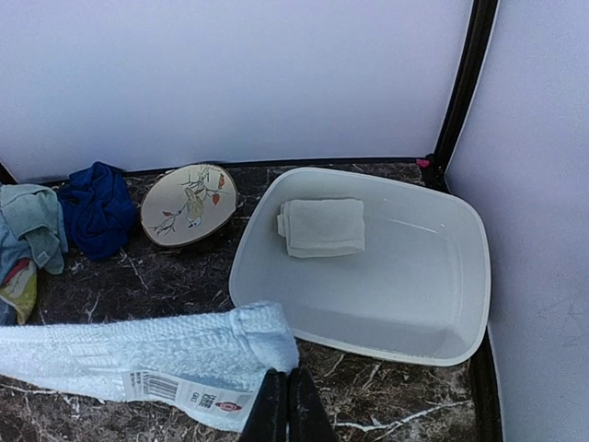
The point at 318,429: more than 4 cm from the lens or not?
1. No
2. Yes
2.

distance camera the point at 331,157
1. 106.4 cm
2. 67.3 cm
2.

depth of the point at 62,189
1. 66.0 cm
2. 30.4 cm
1.

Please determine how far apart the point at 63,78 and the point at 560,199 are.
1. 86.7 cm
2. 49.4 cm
1.

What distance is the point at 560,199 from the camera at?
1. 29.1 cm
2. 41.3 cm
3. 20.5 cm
1.

